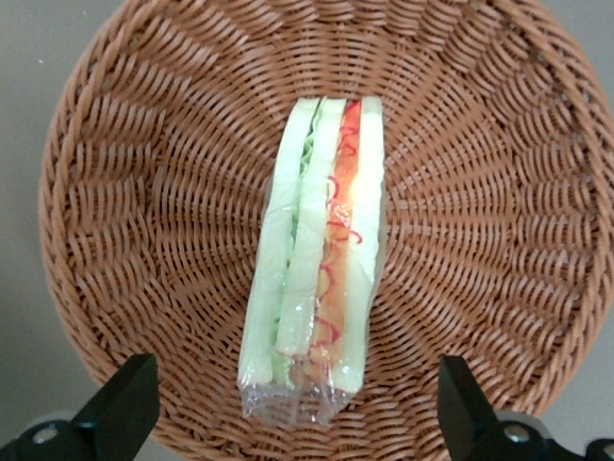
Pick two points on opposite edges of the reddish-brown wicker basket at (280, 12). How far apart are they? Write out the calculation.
Real size ≈ 29.0 cm
Opposite edges: (80, 353), (581, 53)
Size in the image = √((581 − 80)² + (353 − 53)²) = 584 px
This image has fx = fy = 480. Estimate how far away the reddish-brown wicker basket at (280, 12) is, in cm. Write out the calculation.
Distance from the camera = focal length × real size ÷ size in the image = 480 × 29.0 ÷ 584 = 23.8 cm
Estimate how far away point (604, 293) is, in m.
0.24
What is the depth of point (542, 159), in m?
0.26
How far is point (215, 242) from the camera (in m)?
0.28
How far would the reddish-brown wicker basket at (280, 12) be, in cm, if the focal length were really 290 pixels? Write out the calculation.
Distance from the camera = focal length × real size ÷ size in the image = 290 × 29.0 ÷ 584 = 14.4 cm
